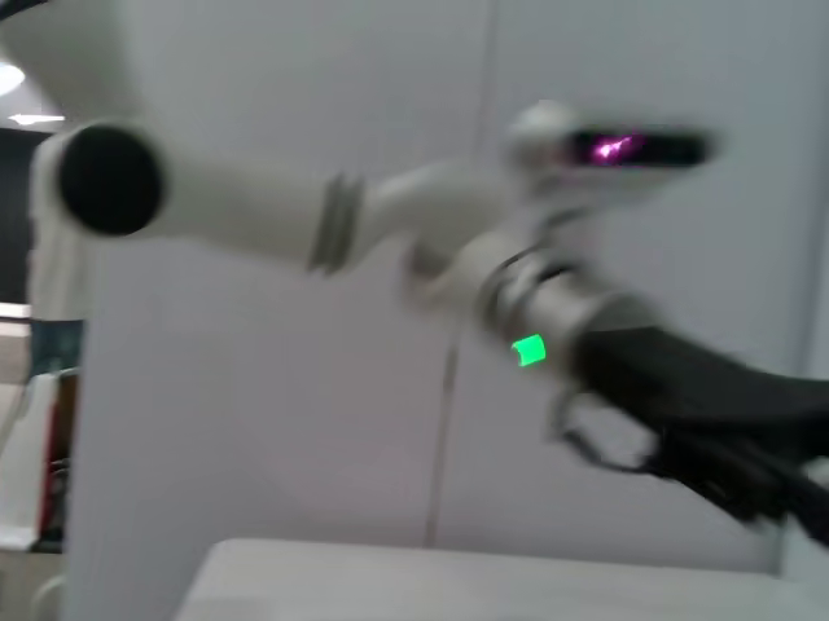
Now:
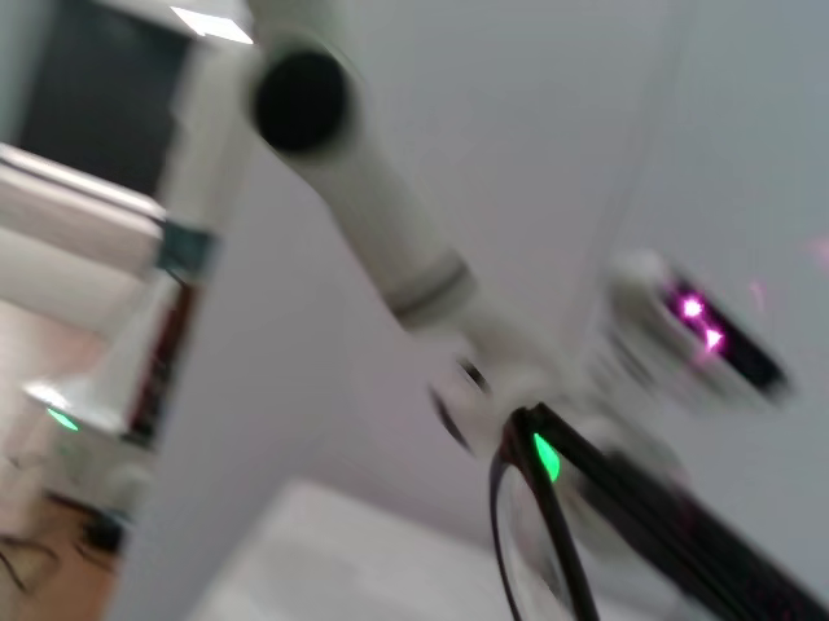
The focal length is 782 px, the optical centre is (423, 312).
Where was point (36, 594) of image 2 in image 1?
out of view
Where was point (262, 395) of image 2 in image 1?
[164, 465]
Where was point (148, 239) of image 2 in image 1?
[23, 342]
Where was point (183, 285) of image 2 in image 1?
[61, 377]
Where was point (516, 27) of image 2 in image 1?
[329, 47]
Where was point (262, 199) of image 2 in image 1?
[116, 268]
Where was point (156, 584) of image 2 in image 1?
out of view
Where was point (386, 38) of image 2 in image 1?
[204, 82]
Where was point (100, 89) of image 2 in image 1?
out of view
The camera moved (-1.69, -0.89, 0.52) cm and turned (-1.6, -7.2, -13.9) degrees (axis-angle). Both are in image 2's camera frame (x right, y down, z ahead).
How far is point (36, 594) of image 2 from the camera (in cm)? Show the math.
In image 1: out of view, so can't triangulate
Depth ~ 146.8 cm
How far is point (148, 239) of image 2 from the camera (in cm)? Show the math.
In image 1: (23, 342)
Lens distortion: small
With the camera's turn undone = (23, 342) rotated by (1.6, 7.2, 13.9) degrees = (146, 239)
Parallax in x = 146 - 148 = -2 px, too small to triangulate
Depth ~ 379.5 cm
